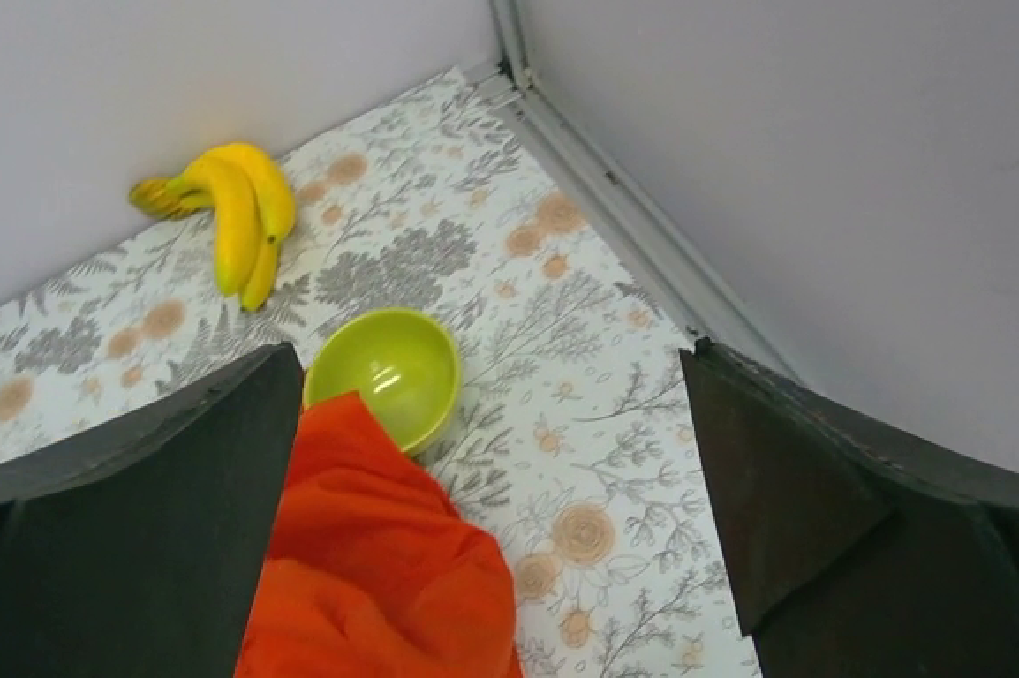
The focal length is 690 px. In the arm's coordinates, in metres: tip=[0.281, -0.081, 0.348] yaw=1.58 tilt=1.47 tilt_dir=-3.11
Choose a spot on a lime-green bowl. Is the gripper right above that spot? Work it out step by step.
Lime-green bowl: at (396, 357)
Going straight down, the gripper lands at: (604, 598)
Offset right in the image ~ -0.136 m
Offset up in the image ~ 0.161 m
Image right, in the arm's axes = (cos(yaw), sin(yaw)) = (cos(1.58), sin(1.58)) = (-0.009, 1.000)
Image up, in the arm's axes = (-sin(yaw), cos(yaw)) = (-1.000, -0.009)
Move = offset right * image right + offset up * image up = -0.136 * (-0.009, 1.000) + 0.161 * (-1.000, -0.009) = (-0.160, -0.137) m
New position = tip + move = (0.281, -0.081) + (-0.160, -0.137) = (0.121, -0.218) m
Distance to move = sqrt((-0.160)**2 + (-0.137)**2) = 0.211 m
Lined up (within 0.02 m)? 0.211 >= 0.02, so no
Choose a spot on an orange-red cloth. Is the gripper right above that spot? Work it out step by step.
Orange-red cloth: at (384, 594)
Going straight down, the gripper lands at: (604, 598)
Offset right in the image ~ -0.114 m
Offset up in the image ~ -0.006 m
Image right, in the arm's axes = (cos(yaw), sin(yaw)) = (cos(1.58), sin(1.58)) = (-0.009, 1.000)
Image up, in the arm's axes = (-sin(yaw), cos(yaw)) = (-1.000, -0.009)
Move = offset right * image right + offset up * image up = -0.114 * (-0.009, 1.000) + (-0.006) * (-1.000, -0.009) = (0.007, -0.114) m
New position = tip + move = (0.281, -0.081) + (0.007, -0.114) = (0.288, -0.195) m
Distance to move = sqrt(0.007**2 + (-0.114)**2) = 0.114 m
Lined up (within 0.02 m)? 0.114 >= 0.02, so no
